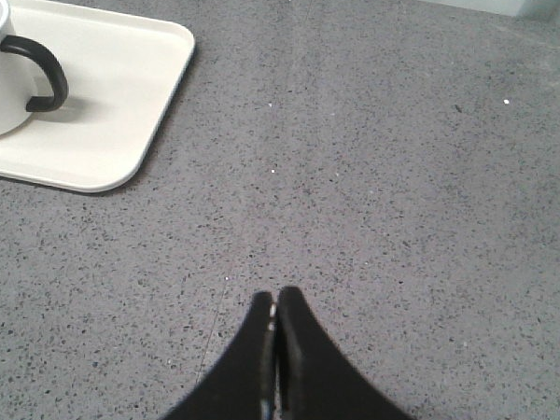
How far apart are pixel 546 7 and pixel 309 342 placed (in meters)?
0.62

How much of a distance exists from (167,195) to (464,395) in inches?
9.58

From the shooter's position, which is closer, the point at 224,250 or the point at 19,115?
the point at 224,250

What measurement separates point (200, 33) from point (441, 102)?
25.4cm

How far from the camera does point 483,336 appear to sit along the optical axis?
1.012 ft

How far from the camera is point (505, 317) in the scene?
1.042 feet

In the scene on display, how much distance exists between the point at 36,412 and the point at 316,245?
7.90 inches

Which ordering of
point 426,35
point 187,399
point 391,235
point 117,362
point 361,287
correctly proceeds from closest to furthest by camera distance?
1. point 187,399
2. point 117,362
3. point 361,287
4. point 391,235
5. point 426,35

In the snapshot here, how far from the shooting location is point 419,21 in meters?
0.52

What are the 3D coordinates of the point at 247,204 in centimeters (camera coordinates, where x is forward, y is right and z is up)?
(35.5, -2.5, 0.4)

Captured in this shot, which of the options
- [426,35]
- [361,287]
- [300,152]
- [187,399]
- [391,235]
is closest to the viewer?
[187,399]

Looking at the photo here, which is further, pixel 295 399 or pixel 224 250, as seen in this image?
pixel 224 250

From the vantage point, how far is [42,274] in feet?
1.01

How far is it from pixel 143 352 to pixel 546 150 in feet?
1.23

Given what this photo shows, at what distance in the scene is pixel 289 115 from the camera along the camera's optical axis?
41.7 centimetres

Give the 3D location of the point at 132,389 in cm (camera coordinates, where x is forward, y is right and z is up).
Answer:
(27.1, -8.6, -10.4)

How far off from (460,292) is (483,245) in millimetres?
48

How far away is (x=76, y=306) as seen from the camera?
0.975ft

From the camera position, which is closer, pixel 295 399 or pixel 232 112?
pixel 295 399

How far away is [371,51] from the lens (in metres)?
0.48

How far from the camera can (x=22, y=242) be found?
1.051 ft

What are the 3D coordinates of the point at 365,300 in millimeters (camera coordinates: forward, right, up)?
(316, 58, -61)

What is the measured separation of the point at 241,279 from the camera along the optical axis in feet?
1.04
